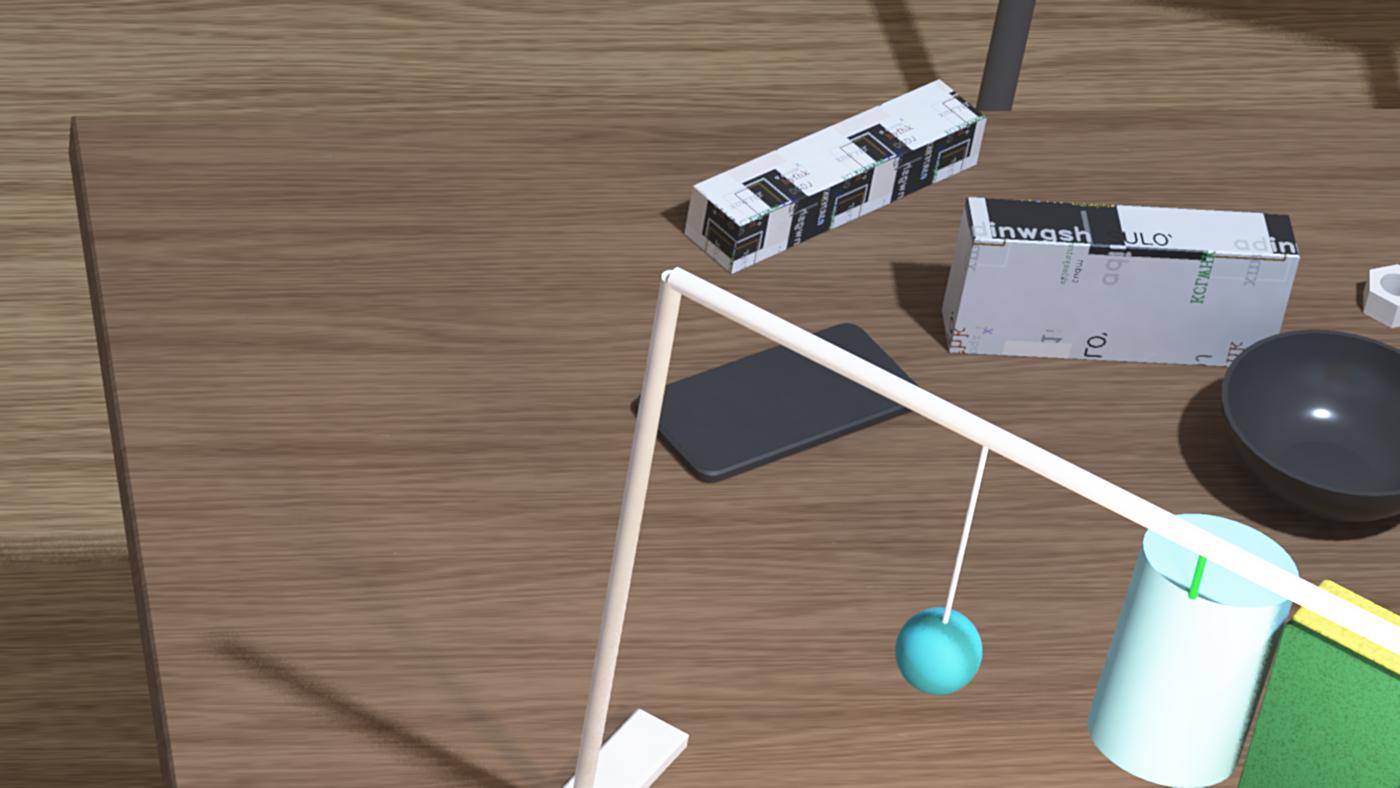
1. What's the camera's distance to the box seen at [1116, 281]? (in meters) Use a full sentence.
The box seen at [1116, 281] appears at a camera distance of 2.94 meters.
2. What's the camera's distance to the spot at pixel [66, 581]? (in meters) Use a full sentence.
The spot at pixel [66, 581] appears at a camera distance of 3.82 meters.
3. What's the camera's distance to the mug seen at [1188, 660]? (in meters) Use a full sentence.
The mug seen at [1188, 660] appears at a camera distance of 2.37 meters.
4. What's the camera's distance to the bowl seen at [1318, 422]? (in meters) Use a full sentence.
The bowl seen at [1318, 422] appears at a camera distance of 2.96 meters.
